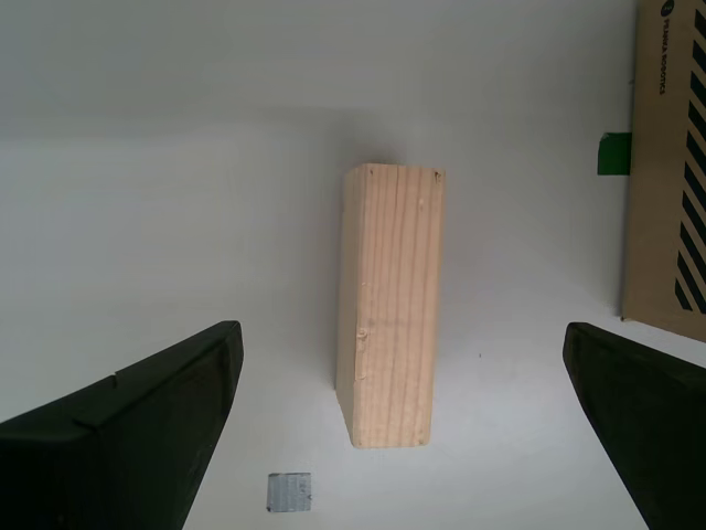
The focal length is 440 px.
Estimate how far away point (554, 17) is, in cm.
24.5
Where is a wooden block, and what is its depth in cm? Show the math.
Location: (393, 203)
Edges: (381, 446), (395, 166)
Apparent size = sqrt((395 - 381)^2 + (446 - 166)^2) = 280 px
Actual size: about 12.2 cm
Depth = focal length * actual size / apparent size = 440 * 12.2 / 280 = 19.2 cm
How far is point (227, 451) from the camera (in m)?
0.246
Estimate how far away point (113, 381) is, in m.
0.071
